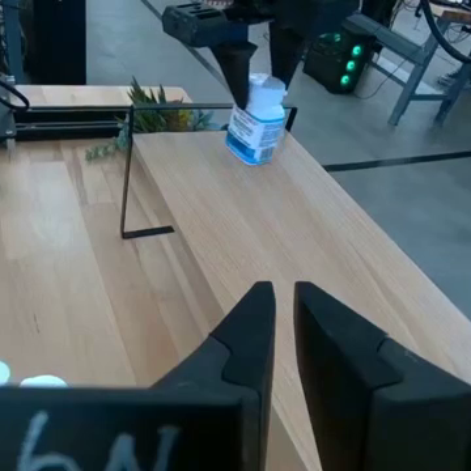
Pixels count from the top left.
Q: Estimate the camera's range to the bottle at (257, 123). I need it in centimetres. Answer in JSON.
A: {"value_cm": 43.2}
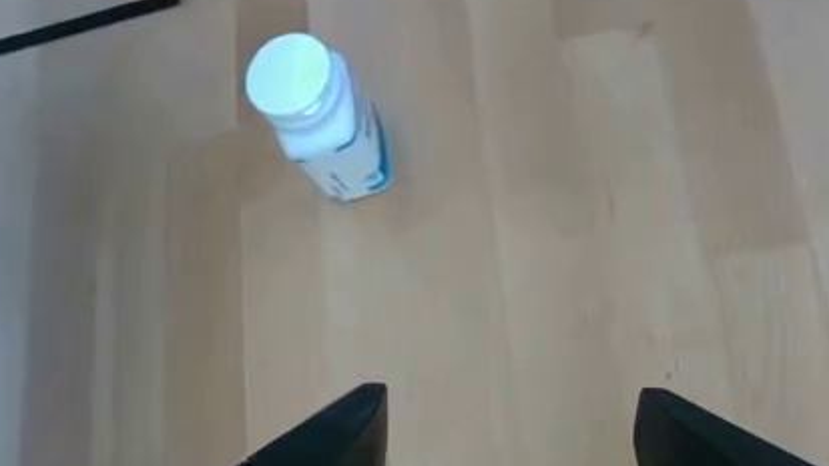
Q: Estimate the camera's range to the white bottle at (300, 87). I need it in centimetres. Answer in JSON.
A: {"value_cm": 27.1}
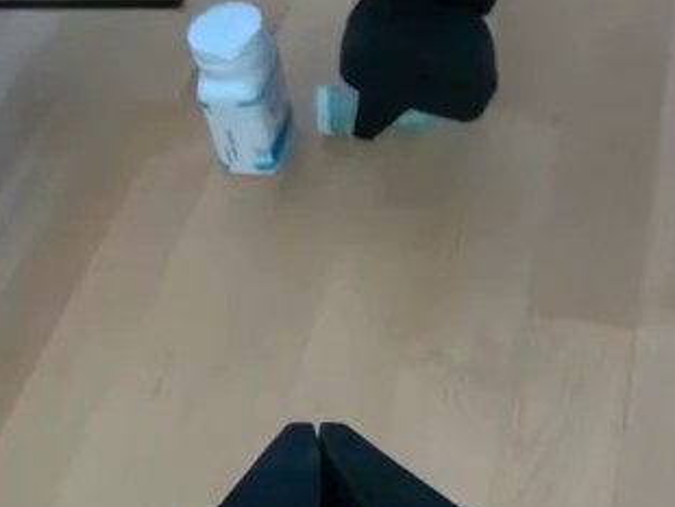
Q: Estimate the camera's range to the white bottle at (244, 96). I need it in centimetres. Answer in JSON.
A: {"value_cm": 36.2}
